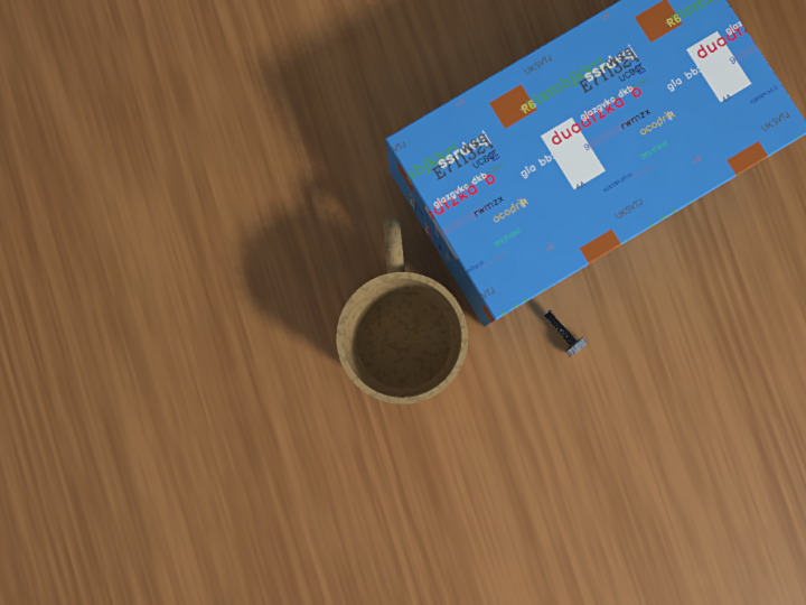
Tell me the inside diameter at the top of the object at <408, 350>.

2.6 inches.

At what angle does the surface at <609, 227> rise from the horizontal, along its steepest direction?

0 deg.

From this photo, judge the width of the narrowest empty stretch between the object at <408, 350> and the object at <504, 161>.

0.4 inches.

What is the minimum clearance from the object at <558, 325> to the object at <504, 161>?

0.5 inches.

